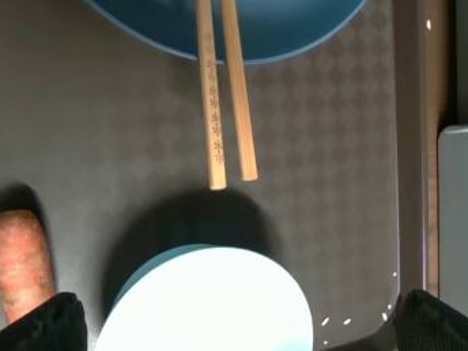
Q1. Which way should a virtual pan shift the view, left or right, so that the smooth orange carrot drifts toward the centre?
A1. left

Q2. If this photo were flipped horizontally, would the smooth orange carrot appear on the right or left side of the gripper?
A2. right

